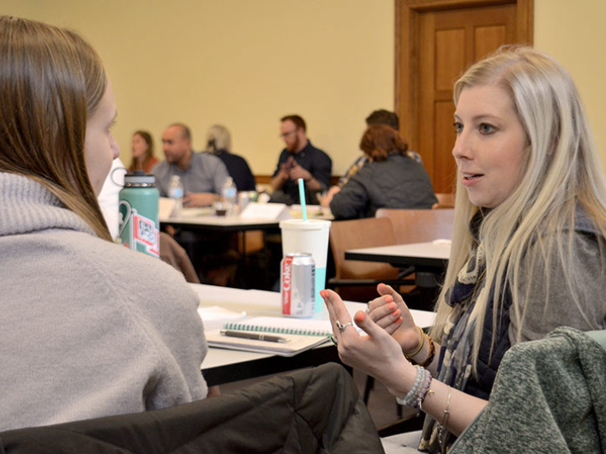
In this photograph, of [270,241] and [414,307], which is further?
[270,241]

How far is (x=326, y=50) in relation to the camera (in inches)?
324

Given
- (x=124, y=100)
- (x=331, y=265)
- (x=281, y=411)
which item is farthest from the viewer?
(x=124, y=100)

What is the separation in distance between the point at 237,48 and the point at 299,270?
7.41 m

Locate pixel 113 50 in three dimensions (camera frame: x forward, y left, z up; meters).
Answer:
(10.05, 2.34, 2.18)

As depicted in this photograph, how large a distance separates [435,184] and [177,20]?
371cm

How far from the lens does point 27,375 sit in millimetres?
783

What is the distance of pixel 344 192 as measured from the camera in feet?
16.1

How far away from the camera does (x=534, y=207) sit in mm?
1333

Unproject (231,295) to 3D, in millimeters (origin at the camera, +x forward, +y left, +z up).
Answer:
(2121, 186, -181)

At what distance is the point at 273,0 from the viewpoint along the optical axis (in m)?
8.58

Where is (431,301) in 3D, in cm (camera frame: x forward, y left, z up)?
(293, -47, -27)

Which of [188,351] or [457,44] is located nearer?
[188,351]

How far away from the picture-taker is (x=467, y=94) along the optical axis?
147 centimetres

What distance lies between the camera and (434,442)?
1.42m

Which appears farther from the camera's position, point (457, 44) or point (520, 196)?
point (457, 44)

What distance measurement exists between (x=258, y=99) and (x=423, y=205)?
416cm

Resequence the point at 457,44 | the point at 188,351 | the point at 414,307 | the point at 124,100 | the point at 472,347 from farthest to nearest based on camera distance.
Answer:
the point at 124,100, the point at 457,44, the point at 414,307, the point at 472,347, the point at 188,351

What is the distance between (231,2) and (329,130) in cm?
195

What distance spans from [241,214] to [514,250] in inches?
171

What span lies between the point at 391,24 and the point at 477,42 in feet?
2.80

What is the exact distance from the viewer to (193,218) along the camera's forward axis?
5.34m

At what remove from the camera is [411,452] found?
4.80 feet
